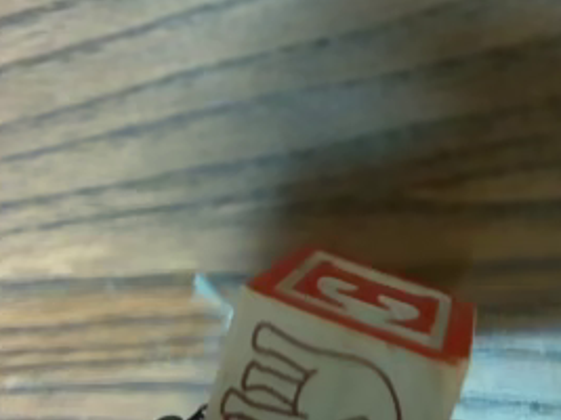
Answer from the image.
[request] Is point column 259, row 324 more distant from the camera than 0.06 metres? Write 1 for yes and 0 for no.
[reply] 1
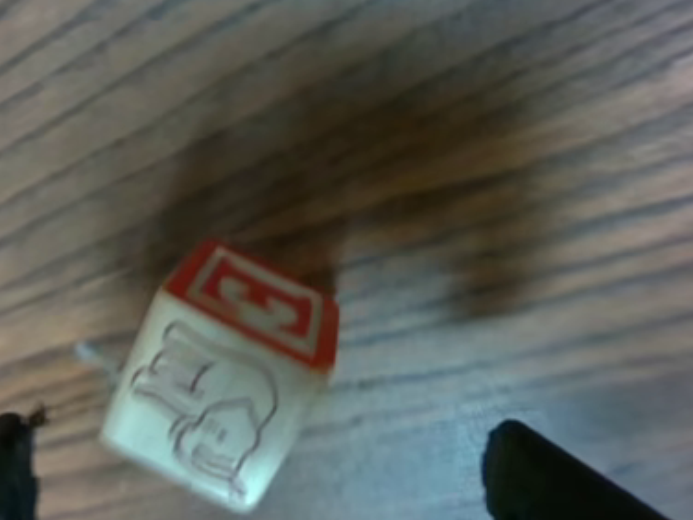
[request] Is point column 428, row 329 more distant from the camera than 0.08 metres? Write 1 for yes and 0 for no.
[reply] 1
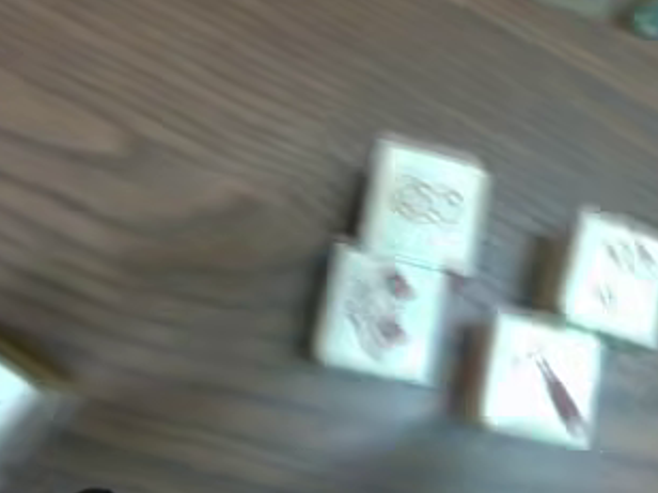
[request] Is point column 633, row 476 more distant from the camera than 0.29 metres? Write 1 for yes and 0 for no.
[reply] 0
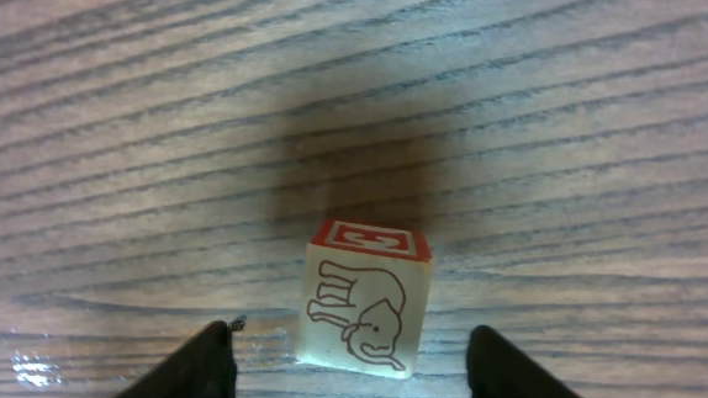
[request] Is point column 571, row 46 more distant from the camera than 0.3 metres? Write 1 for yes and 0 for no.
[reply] 0
